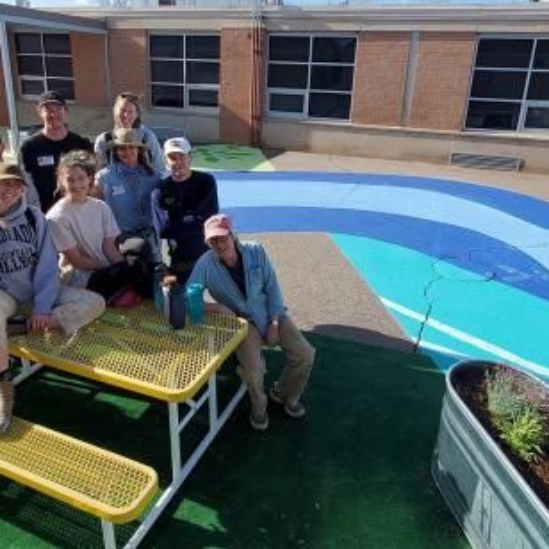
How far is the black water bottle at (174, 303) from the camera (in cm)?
305.3
